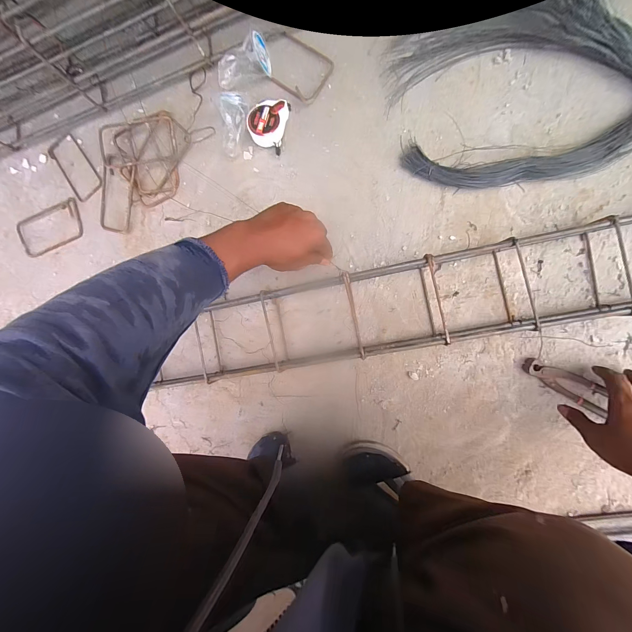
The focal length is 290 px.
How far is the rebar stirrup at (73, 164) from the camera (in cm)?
61.7
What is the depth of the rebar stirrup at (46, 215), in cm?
62.9
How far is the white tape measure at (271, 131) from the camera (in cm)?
52.7
